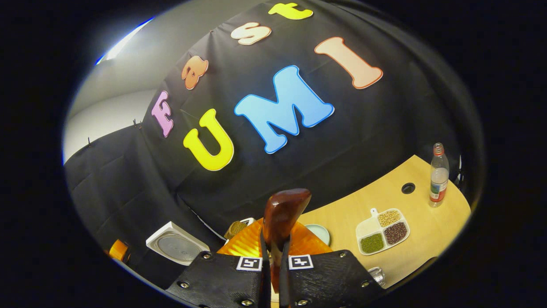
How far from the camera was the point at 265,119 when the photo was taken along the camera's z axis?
1.813 feet

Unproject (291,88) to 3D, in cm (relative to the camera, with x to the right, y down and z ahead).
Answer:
(6.9, -28.0, 48.2)

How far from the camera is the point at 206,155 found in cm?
68.4

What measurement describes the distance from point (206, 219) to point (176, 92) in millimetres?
991

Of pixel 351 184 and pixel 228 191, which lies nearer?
pixel 351 184

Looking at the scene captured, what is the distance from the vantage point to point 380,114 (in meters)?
0.400

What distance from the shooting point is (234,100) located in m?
0.570

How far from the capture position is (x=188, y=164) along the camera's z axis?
73.5cm

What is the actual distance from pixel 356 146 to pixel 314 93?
0.273m

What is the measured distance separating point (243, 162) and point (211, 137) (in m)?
0.219

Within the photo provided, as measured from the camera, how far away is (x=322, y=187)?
56.3cm

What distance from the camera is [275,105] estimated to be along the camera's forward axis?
0.523 metres

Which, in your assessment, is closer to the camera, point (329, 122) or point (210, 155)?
point (329, 122)

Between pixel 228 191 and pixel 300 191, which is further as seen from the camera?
pixel 228 191

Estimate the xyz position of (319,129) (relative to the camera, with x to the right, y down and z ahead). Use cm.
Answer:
(17.1, -10.4, 49.9)

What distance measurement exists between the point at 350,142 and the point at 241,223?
56.1 cm

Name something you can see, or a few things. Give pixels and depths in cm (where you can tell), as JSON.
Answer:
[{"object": "white divided tray", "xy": [368, 226], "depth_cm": 30.7}, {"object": "wooden spoon", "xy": [283, 212], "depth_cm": 7.9}, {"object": "water bottle", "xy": [438, 175]}]

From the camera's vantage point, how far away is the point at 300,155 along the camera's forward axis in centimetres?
55.3
